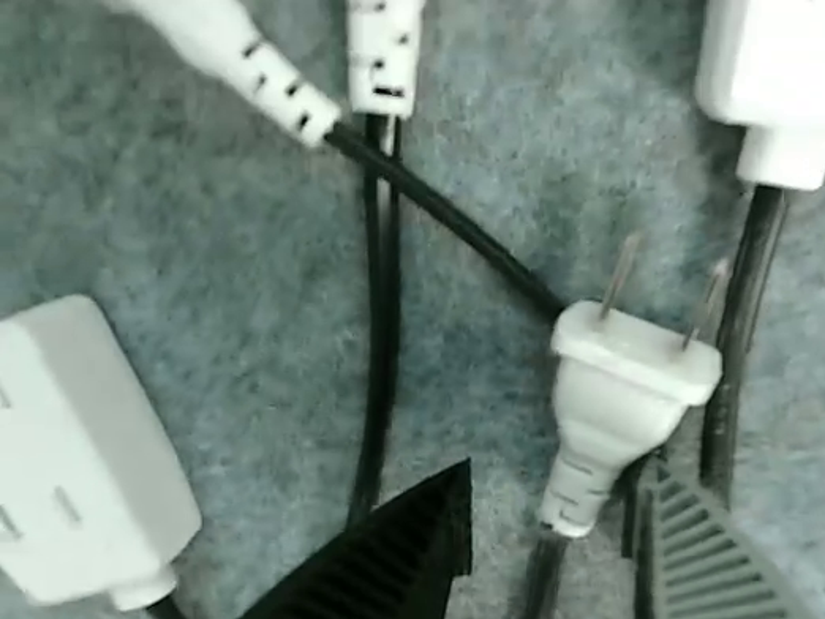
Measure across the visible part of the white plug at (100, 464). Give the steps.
True size ≈ 5.0 cm
Opposite edges: (100, 311), (100, 592)
Size in the image = 592 - 311 = 281 px
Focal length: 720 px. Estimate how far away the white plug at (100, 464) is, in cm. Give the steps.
Distance = focal length * true size / size in the image = 720 * 5.0 / 281 = 12.8 cm
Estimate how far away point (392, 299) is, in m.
0.118
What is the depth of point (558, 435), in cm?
12.8
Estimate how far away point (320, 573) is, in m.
0.097
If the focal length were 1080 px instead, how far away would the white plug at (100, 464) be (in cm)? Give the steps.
Distance = focal length * true size / size in the image = 1080 * 5.0 / 281 = 19.2 cm
